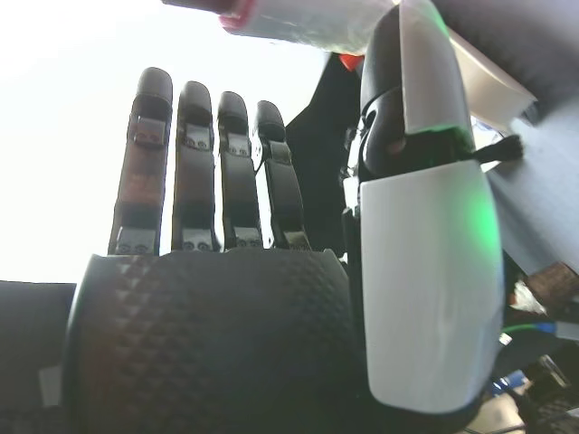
Q1. How far back from the lens is the surface at (298, 120)? Answer in centimetres. Answer in JSON.
A1. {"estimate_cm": 59.7}

Q2. How far back from the lens is the surface at (42, 305)? Answer in centimetres. Answer in JSON.
A2. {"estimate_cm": 140.5}

Q3. How far back from the lens is the surface at (499, 116)? Answer in centimetres. Answer in JSON.
A3. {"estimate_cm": 15.3}

Q4. Can you measure the surface at (298, 120) to the surface at (42, 305)? Answer in centimetres. Answer in JSON.
A4. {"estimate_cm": 163.1}

